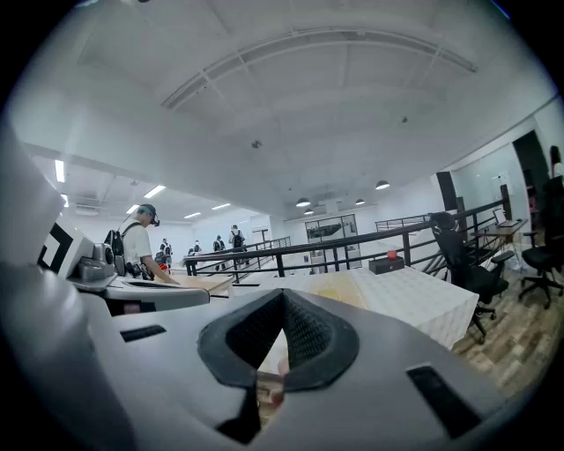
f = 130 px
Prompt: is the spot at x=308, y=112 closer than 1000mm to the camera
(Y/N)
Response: N.

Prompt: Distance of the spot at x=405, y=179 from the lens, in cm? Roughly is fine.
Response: 384cm.

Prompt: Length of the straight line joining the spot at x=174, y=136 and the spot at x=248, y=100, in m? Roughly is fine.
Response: 1.43m.

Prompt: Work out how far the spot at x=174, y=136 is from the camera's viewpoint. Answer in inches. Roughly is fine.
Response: 66in.

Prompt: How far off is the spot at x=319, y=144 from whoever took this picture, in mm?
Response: 3272mm.

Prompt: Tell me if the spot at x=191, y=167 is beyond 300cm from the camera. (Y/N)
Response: N.

